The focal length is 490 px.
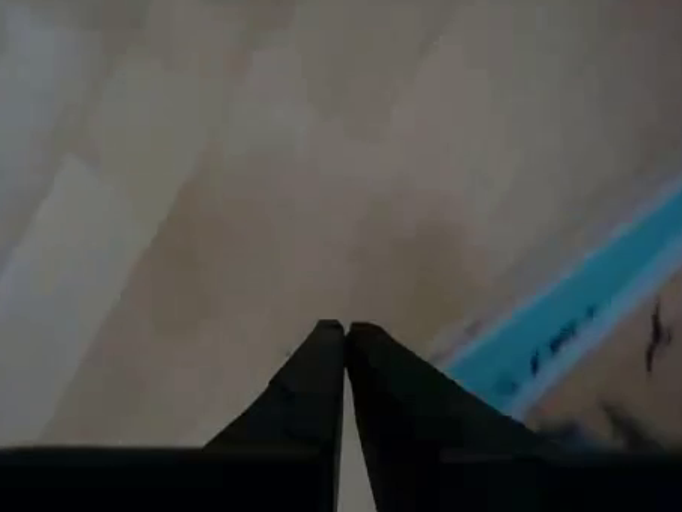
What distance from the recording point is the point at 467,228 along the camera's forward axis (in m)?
0.14

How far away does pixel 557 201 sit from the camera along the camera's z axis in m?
0.13

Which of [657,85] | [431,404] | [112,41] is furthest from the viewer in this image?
[112,41]

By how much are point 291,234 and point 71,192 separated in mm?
79

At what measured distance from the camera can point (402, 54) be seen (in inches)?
5.45

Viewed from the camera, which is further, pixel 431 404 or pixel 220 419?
pixel 220 419

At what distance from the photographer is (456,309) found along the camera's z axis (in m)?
0.14

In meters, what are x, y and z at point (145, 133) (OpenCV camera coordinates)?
(-0.063, -0.040, 0.152)

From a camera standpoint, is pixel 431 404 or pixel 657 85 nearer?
pixel 431 404

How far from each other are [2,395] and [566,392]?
0.18m

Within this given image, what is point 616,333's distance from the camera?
5.10 inches

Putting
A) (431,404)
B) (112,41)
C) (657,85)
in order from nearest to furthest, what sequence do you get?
(431,404), (657,85), (112,41)

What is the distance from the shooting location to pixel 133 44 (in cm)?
15.3

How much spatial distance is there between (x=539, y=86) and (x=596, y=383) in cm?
7.8

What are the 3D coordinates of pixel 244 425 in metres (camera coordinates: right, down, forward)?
(-0.012, 0.021, 0.061)

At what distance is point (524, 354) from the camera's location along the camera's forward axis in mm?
133

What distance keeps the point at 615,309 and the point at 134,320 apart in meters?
0.14

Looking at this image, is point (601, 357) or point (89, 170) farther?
point (89, 170)

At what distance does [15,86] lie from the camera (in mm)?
161

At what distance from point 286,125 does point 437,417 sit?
10.3 centimetres

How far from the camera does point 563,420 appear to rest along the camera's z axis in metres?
0.13

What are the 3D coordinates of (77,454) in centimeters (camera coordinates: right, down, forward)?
(-1.9, 1.4, 3.3)

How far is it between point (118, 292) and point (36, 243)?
3.7cm
